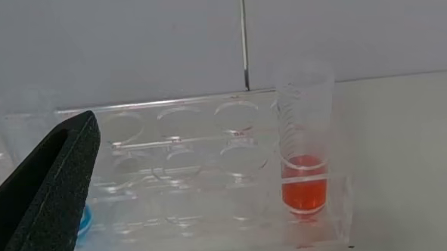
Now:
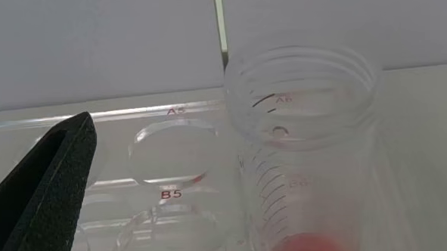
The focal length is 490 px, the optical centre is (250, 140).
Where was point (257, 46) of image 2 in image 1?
[266, 63]
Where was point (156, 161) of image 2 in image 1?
[206, 133]
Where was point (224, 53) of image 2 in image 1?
[245, 70]
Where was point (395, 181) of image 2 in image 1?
[353, 146]
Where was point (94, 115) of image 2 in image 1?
[159, 107]
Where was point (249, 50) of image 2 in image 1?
[261, 66]
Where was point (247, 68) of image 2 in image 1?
[260, 77]
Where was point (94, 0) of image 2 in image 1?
[166, 34]
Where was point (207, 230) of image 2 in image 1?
[243, 169]
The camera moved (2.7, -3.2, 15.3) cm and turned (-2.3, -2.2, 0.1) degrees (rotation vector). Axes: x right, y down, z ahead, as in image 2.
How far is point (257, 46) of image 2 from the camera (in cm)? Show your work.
In image 1: (266, 63)
Lens distortion: small
Without the rotation = (266, 63) rotated by (2.3, 2.2, -0.1) degrees = (285, 42)
Parallax in x = 285 - 257 = 28 px
Pixels from centre = 285 - 250 = 35 px
Depth = (focal length × move right - pixels from centre × move ahead) / parallax = (490 × 2.7 - 35 × 15.3) / 28 = (1323 - 535.5) / 28 = 787.5 / 28 = 28.1 cm
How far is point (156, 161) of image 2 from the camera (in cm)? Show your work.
In image 1: (206, 133)
Lens distortion: small
Without the rotation = (206, 133) rotated by (2.3, 2.2, -0.1) degrees = (225, 113)
Parallax in x = 225 - 156 = 69 px
Pixels from centre = 225 - 250 = -25 px
Depth = (focal length × move right - pixels from centre × move ahead) / parallax = (490 × 2.7 - (-25) × 15.3) / 69 = (1323 - (-382.5)) / 69 = 1705.5 / 69 = 24.7 cm
